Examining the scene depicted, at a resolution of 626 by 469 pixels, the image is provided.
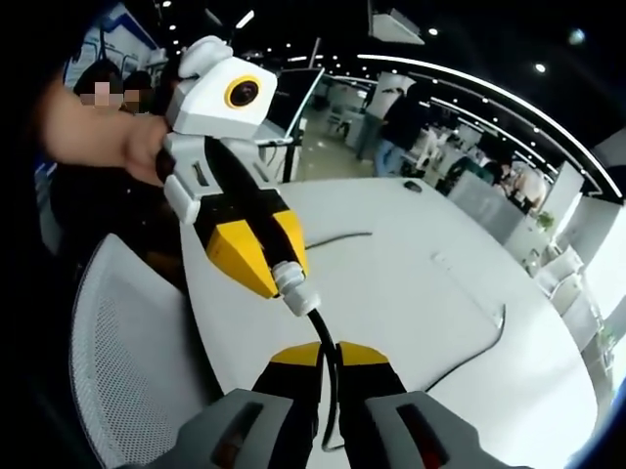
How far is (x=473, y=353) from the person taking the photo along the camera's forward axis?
12.34 inches

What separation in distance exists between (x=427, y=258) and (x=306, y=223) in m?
0.347

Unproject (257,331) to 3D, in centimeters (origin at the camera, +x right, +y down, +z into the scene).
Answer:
(-10.0, 13.7, 28.5)

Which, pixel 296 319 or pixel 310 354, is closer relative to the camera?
pixel 310 354

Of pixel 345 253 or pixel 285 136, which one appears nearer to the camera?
pixel 345 253

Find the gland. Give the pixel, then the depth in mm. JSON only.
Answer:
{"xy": [293, 283], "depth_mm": 114}

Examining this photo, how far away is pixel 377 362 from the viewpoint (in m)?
0.077

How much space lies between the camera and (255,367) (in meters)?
0.241

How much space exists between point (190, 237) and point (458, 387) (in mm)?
627

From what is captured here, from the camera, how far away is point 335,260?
0.441 metres

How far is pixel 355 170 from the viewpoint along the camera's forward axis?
309.3 cm

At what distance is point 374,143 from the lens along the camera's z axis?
3164 millimetres

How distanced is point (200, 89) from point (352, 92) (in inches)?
206.84

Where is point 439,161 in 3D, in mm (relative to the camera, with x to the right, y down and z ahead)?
(2723, -1891, 4020)

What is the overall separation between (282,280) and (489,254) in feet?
2.967

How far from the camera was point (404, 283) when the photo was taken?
43.2 cm

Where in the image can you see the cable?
(326, 342)

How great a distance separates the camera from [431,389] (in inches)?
9.92

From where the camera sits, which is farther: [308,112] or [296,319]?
[308,112]
